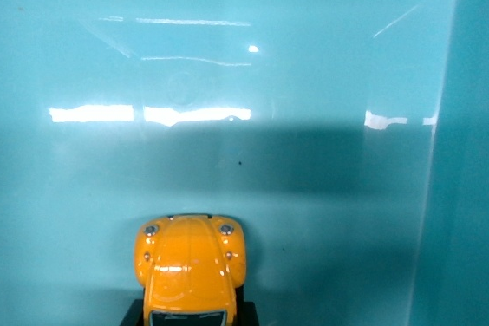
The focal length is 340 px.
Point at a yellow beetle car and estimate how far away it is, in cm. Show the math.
Position in the image: (189, 255)
Endpoints: (143, 311), (236, 311)
Span in pixels = 236 - 143 = 93 px
True span ≈ 3.6 cm
Depth = focal length × true span / span in pixels = 340 × 3.6 / 93 = 13.2 cm
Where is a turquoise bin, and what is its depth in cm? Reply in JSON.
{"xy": [314, 118], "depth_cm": 14.7}
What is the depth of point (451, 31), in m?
0.14
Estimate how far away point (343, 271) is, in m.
0.16
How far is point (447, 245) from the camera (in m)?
0.14
